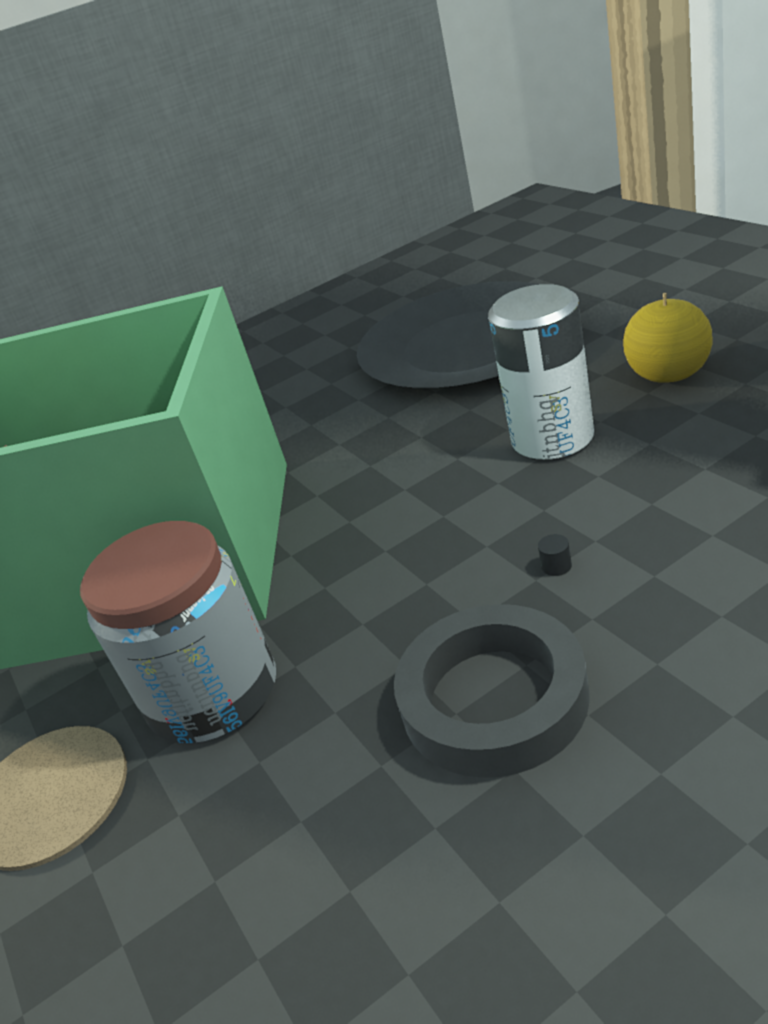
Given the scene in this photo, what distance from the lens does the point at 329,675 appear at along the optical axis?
57.9 cm

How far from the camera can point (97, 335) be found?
2.344 feet

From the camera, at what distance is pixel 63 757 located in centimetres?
57.1

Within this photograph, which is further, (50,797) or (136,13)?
(136,13)

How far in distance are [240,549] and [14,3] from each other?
117.35 inches

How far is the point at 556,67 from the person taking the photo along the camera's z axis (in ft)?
11.546

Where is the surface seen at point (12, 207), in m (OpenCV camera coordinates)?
(-0.440, -0.361, 1.070)

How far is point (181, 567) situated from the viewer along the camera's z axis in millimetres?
513

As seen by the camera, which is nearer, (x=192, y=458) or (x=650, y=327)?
(x=192, y=458)

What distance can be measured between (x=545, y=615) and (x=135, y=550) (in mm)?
248

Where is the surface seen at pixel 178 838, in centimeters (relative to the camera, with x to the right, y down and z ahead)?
(-11.5, 18.3, 50.5)

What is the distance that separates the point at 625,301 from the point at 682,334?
0.635 feet

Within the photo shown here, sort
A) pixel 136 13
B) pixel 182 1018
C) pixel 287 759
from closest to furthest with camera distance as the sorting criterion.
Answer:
pixel 182 1018
pixel 287 759
pixel 136 13

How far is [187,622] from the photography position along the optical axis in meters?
0.503

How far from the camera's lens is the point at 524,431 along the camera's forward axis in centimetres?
69.8

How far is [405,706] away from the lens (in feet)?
1.675

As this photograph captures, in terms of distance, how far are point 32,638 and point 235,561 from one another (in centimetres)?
16.7
